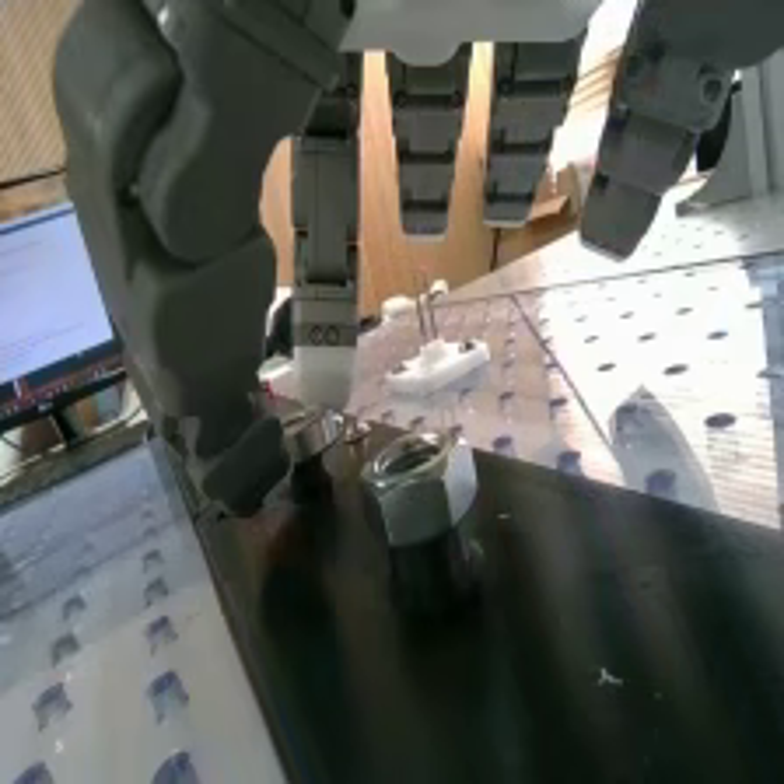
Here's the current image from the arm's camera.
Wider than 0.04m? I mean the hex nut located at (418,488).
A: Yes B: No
B

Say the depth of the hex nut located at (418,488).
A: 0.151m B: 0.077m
B

